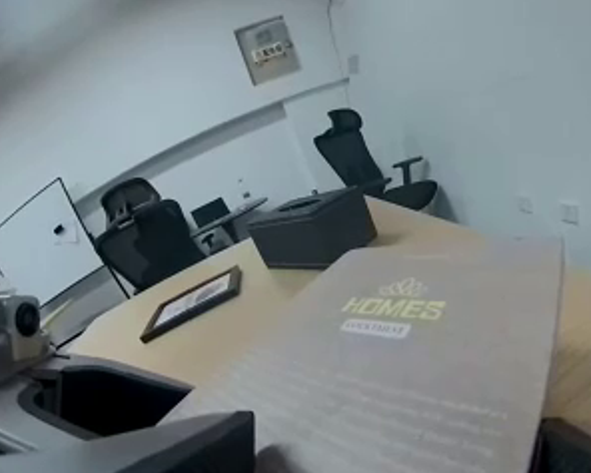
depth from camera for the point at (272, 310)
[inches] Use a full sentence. The point at (272, 310) appears at a camera distance of 16.8 inches.
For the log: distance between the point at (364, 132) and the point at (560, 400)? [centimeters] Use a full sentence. Taking depth into account, the point at (364, 132) and the point at (560, 400) are 315.8 centimeters apart.
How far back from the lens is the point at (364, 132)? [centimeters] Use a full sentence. Looking through the camera, the point at (364, 132) is about 300.0 centimeters away.
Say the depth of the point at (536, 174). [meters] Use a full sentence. Relative to the camera, the point at (536, 174) sits at a depth of 1.062 meters.
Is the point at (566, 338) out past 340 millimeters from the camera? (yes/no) no
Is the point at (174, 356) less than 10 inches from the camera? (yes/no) no
